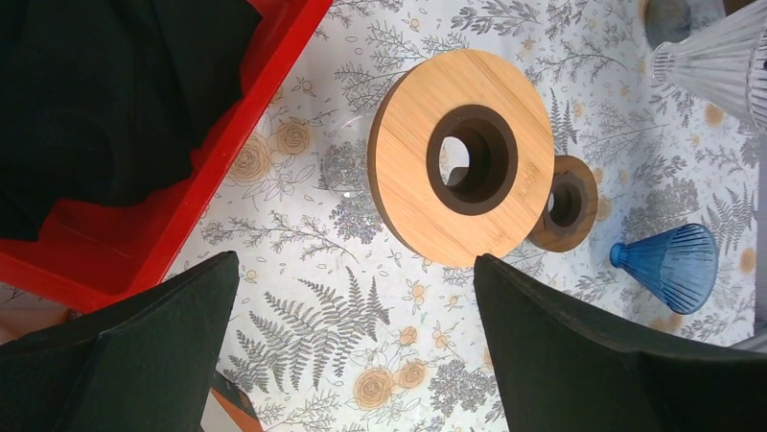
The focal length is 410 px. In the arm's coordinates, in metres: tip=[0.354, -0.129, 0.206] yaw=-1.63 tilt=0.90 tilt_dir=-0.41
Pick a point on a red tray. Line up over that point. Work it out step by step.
Red tray: at (102, 254)
Where the gripper would land: (260, 218)
Gap right in the picture: about -0.108 m
Gap up in the picture: about -0.020 m
Picture right, in the arm's axes = (cos(yaw), sin(yaw)) = (cos(-1.63), sin(-1.63)) = (-0.059, -0.998)
Picture up, in the arm's axes = (-sin(yaw), cos(yaw)) = (0.998, -0.059)
Move = gap right * picture right + gap up * picture up = -0.108 * (-0.059, -0.998) + (-0.020) * (0.998, -0.059) = (-0.014, 0.109) m
New position = tip + move = (0.354, -0.129) + (-0.014, 0.109) = (0.340, -0.020) m
Distance to move = sqrt((-0.014)^2 + 0.109^2) = 0.110 m
Lined up before moving (within 0.02 m)? 0.110 >= 0.02, so no
